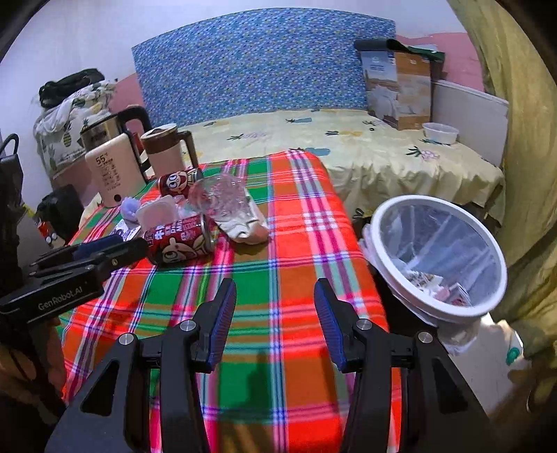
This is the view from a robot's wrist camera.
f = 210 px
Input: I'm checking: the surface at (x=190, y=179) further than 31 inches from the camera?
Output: no
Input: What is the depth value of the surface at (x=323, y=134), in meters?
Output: It's roughly 0.882 meters from the lens.
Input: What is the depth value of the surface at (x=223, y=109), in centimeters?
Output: About 130.9 centimeters.
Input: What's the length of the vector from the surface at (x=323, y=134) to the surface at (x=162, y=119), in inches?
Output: That's roughly 47.7 inches.
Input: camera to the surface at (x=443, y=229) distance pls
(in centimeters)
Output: Estimated at 30.7 centimeters.
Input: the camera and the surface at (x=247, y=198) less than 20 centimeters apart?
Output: no
